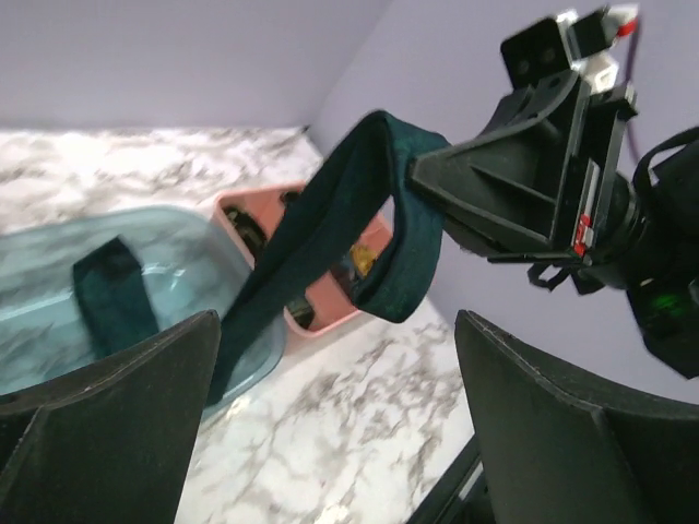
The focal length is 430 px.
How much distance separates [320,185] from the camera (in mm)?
226

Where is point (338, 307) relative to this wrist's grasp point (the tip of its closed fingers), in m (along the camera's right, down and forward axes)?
(-0.014, 0.039, 0.470)

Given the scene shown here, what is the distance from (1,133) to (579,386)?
0.708 metres

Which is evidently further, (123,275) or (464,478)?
(464,478)

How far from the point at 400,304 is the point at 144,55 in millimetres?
585

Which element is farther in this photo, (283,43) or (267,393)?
(283,43)

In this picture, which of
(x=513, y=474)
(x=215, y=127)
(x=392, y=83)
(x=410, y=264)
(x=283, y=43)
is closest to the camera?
(x=513, y=474)

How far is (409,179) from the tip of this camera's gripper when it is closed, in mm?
74

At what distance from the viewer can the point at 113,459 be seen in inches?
3.37

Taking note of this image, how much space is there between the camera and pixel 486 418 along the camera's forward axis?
0.386 feet

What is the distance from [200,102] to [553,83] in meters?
0.640

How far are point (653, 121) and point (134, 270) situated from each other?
758 mm

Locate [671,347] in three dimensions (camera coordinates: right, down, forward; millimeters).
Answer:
(205, 52, 272)

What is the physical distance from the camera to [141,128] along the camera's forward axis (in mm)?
688

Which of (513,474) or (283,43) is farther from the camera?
(283,43)

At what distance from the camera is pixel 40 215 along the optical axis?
516 millimetres

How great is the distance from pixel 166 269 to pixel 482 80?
60.9cm

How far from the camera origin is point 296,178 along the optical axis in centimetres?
84.5

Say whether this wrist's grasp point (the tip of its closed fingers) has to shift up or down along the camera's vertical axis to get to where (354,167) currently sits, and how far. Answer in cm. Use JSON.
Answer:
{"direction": "up", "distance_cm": 6.8}

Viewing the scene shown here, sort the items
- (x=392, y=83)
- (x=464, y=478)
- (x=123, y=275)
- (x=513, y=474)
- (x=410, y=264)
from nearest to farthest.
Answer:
(x=513, y=474)
(x=410, y=264)
(x=123, y=275)
(x=464, y=478)
(x=392, y=83)

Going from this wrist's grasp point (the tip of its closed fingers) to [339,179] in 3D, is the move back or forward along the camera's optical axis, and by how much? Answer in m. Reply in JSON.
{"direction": "forward", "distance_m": 0.069}

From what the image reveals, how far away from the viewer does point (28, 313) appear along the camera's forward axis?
0.446m

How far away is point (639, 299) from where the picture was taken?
28.2cm

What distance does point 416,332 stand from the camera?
78.2 cm

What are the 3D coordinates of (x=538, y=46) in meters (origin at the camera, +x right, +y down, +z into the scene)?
(0.114, -0.135, 0.258)

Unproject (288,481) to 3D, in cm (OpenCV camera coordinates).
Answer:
(-7.5, 25.3, 50.0)

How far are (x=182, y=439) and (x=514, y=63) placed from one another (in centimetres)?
28.2
